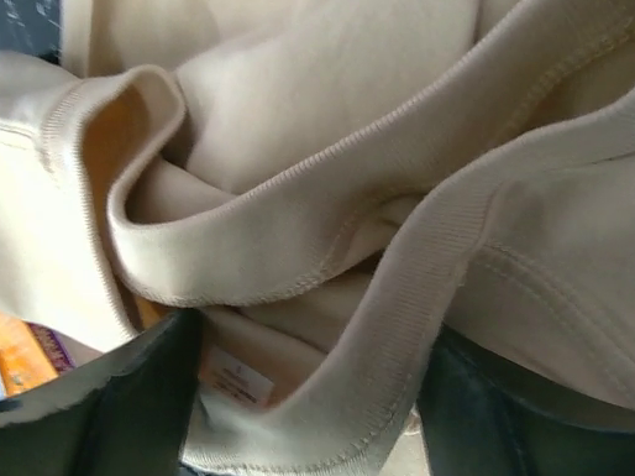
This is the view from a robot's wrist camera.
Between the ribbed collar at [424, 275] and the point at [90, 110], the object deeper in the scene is the point at [90, 110].
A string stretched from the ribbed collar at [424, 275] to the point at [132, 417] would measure 6cm.
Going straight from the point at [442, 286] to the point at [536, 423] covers 4cm.
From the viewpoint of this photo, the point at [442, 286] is 10cm away.
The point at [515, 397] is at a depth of 8cm.
